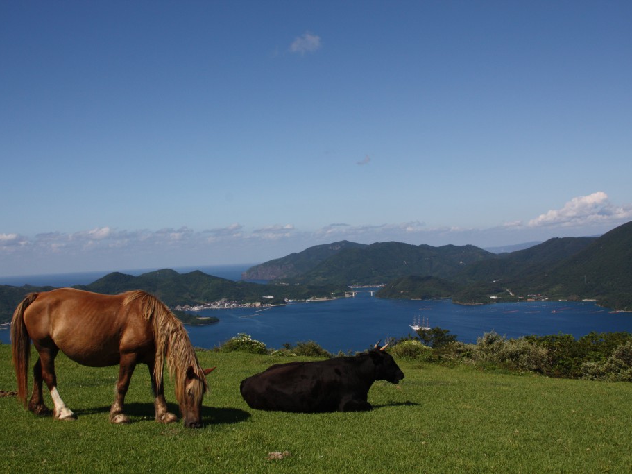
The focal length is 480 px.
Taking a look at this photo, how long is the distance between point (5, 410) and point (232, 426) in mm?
4061

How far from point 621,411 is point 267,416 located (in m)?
7.40

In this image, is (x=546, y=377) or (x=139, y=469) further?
(x=546, y=377)

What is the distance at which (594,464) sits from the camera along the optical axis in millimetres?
6429

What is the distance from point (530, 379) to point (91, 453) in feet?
49.1

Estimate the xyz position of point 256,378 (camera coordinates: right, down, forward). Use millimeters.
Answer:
(-1204, 2855, 9628)

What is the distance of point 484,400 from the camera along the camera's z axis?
11073 mm

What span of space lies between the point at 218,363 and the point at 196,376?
32.8ft

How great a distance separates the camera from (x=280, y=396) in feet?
30.1

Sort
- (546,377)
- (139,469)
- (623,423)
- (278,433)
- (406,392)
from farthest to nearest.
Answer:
(546,377), (406,392), (623,423), (278,433), (139,469)

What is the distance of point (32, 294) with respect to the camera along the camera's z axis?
7.94 metres

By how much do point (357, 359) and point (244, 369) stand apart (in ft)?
20.0

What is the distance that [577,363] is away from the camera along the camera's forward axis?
20.8m

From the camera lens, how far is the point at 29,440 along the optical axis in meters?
6.44

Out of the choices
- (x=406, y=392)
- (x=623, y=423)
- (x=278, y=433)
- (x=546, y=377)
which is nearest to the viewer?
(x=278, y=433)

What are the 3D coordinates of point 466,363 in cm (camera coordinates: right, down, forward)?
(655, 550, 2095)

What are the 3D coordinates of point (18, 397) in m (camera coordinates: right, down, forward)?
(-5.25, 2.83, 8.36)

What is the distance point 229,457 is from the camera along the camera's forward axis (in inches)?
237

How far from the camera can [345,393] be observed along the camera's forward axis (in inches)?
371

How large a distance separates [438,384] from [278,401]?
611 centimetres

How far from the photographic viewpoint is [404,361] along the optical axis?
840 inches

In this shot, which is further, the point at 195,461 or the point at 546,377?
the point at 546,377

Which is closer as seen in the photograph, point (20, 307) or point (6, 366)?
point (20, 307)
